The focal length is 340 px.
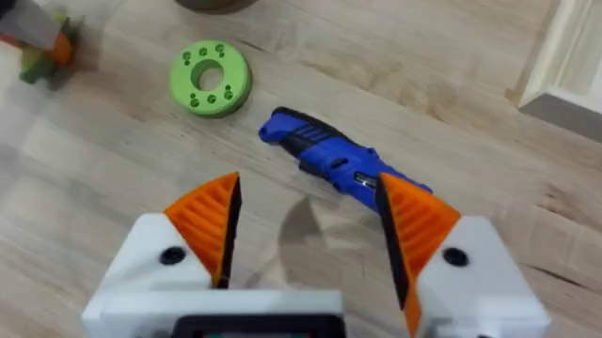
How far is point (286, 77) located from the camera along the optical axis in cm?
39.5

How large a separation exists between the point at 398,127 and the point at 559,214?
182mm

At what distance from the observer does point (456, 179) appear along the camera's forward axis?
0.361m

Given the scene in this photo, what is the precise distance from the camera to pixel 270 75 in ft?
1.303

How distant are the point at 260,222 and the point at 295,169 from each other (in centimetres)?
6.9

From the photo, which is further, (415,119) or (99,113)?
(99,113)

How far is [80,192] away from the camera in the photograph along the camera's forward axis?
39.3cm

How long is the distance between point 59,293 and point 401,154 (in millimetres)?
402

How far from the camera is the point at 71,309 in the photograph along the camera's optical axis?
37.3 cm

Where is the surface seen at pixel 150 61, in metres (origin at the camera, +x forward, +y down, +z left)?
(0.413, -0.123, 0.185)

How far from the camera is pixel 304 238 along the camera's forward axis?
364 millimetres

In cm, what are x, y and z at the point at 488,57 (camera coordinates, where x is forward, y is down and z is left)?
(38.0, -11.7, -20.2)

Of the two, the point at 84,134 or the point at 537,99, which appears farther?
the point at 84,134

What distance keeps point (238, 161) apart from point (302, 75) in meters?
0.123

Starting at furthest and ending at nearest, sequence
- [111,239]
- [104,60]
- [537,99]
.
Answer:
[104,60] > [111,239] > [537,99]

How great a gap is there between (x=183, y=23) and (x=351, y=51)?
0.205m

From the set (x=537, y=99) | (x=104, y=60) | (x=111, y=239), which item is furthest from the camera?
(x=104, y=60)

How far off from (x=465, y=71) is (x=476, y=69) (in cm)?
1.3

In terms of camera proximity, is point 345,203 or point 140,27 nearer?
point 345,203

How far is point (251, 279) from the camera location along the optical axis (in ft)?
1.186

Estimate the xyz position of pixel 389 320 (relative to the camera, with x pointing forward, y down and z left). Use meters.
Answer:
(0.344, 0.157, -0.085)

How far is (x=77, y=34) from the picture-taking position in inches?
16.84

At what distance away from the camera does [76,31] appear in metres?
0.428
